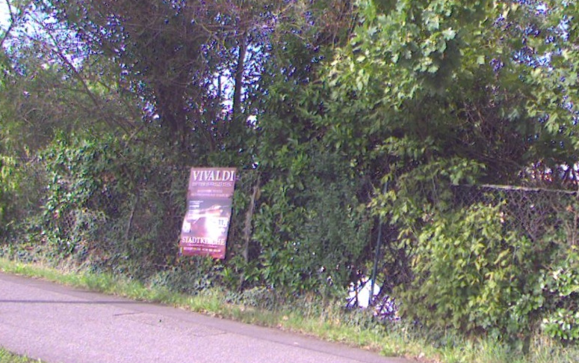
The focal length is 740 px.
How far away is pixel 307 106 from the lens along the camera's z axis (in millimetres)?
9387

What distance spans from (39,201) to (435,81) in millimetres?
12014

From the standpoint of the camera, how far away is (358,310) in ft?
28.1

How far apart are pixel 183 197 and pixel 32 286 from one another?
2.37 m

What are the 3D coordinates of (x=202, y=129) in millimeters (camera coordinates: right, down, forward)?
(-1271, -723, 11157)

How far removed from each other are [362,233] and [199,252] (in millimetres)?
2635

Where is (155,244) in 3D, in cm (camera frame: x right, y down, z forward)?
(-205, 95, 1162)

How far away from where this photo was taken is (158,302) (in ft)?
32.5

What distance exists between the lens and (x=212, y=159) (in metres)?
11.0

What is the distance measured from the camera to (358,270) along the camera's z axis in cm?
880

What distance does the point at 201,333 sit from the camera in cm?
797

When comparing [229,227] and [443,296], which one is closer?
[443,296]

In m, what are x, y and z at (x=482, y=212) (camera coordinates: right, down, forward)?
(2.37, 0.36, 8.90)

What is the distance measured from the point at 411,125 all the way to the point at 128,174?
4.81 m

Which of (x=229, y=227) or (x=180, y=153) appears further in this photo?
(x=180, y=153)

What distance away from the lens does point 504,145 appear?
899 centimetres

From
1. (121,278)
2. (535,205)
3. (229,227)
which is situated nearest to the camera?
(535,205)

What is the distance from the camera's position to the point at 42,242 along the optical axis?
40.7ft

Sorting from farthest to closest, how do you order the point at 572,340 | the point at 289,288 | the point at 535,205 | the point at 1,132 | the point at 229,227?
the point at 1,132 > the point at 229,227 > the point at 289,288 > the point at 535,205 > the point at 572,340

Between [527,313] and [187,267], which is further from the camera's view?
[187,267]

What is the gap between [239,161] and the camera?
425 inches

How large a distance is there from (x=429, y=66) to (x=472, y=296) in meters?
3.96

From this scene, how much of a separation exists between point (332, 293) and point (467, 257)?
193 cm
